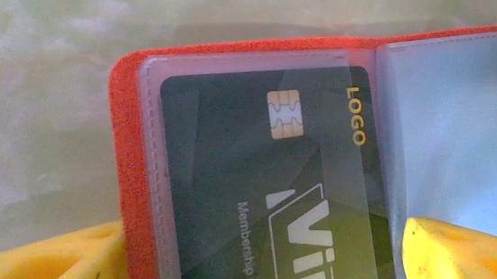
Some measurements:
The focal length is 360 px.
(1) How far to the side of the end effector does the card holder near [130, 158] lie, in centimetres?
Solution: Should be 3.1 centimetres to the left.
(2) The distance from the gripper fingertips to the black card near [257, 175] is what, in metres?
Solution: Close to 0.022 metres.
